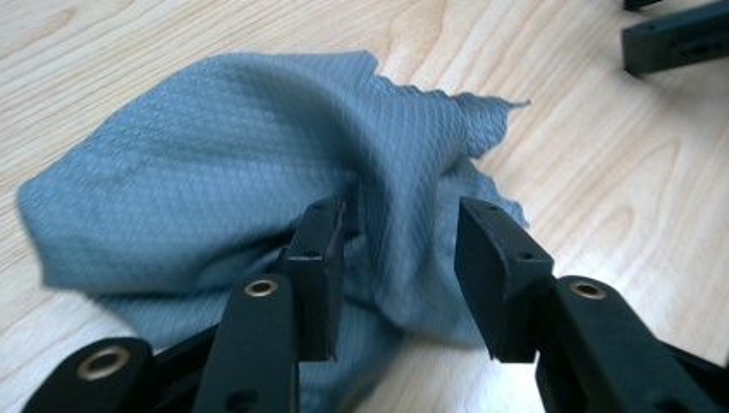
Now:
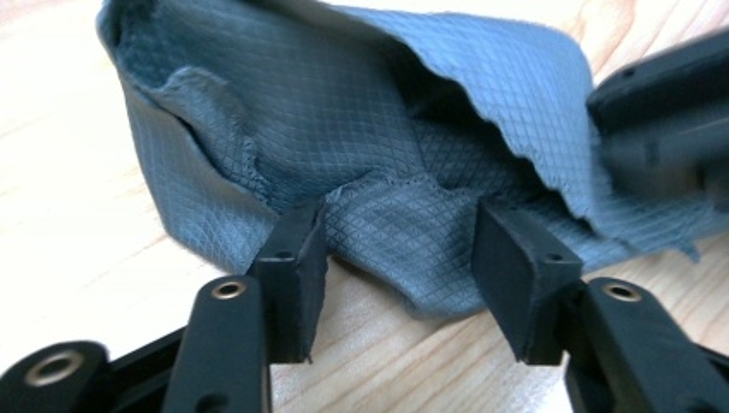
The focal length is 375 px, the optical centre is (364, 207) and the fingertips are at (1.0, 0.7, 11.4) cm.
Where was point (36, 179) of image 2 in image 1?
out of view
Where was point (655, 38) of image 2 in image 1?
[456, 55]
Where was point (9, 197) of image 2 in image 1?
out of view
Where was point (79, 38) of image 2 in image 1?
out of view
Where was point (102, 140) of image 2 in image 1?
out of view
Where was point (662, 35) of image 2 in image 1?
[463, 50]
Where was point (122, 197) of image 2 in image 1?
out of view
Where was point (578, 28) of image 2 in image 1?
[385, 45]
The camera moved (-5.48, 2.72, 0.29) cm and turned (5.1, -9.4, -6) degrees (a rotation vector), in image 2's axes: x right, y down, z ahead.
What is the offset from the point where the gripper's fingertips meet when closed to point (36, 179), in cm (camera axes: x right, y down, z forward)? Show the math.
Same point in image 1: out of view, so can't triangulate
Depth ≈ 12.4 cm
Right of the camera ≈ -11.0 cm
Down from the camera ≈ -0.9 cm
From the fingertips = (right, down, depth) − fingertips = (-11.0, -0.9, 12.4) − (1.0, 0.7, 11.4) = (-12.0, -1.6, 1.0) cm
Between the fingers? no
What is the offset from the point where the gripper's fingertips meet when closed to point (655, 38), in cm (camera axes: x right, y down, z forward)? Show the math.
Same point in image 1: (456, 55)
Lens distortion: small
Without the rotation = (456, 55) rotated by (-5.1, 9.4, 6) degrees = (535, 99)
Disparity in x = 535 − 655 = -120 px
Pixels from centre = 535 − 364 = 171 px
Depth = (focal length × move right − pixels from centre × move ahead) ÷ disparity = (375 × (-5.48) − 171 × 0.29) ÷ (-120) = (-2055 − 49.59) ÷ (-120) = -2104.59 ÷ (-120) = 17.5 cm
Right of the camera ≈ 13.7 cm
Down from the camera ≈ -8.0 cm
From the fingertips = (right, down, depth) − fingertips = (13.7, -8.0, 17.5) − (1.0, 0.7, 11.4) = (12.7, -8.7, 6.1) cm
Between the fingers? no
